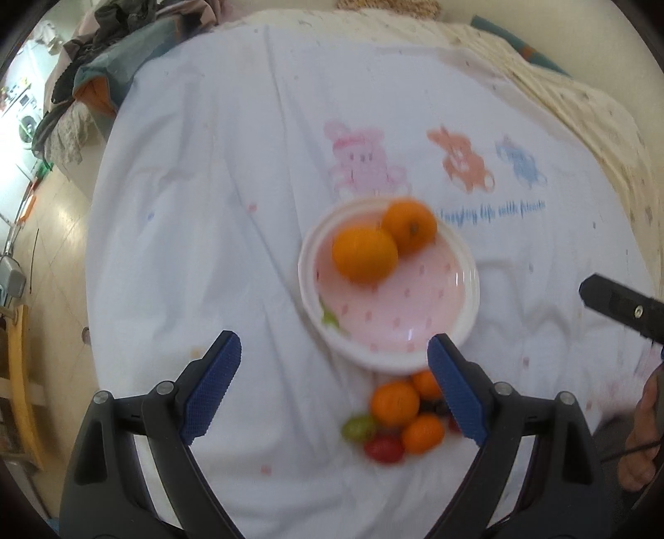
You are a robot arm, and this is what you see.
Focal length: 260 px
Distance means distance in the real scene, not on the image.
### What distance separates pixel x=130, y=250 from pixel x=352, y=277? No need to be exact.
0.25 metres

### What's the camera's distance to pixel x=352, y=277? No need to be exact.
0.24 metres

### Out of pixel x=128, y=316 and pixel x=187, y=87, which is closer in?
pixel x=128, y=316

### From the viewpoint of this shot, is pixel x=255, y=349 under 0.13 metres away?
no

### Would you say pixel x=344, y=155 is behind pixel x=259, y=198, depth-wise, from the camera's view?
yes

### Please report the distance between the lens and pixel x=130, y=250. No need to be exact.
0.23 metres

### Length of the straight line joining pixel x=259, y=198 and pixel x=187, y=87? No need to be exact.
0.28 metres

